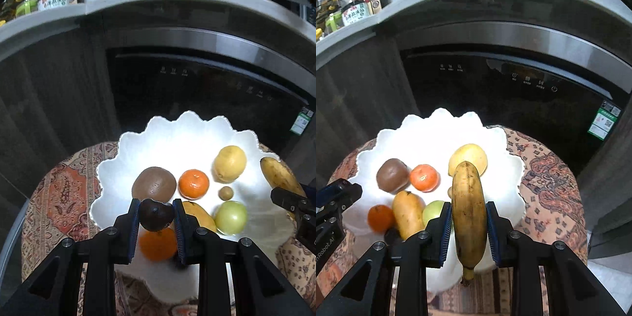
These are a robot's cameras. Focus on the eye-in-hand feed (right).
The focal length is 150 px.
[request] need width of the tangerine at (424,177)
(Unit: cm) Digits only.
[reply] 4.4
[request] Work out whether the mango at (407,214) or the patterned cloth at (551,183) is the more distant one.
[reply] patterned cloth
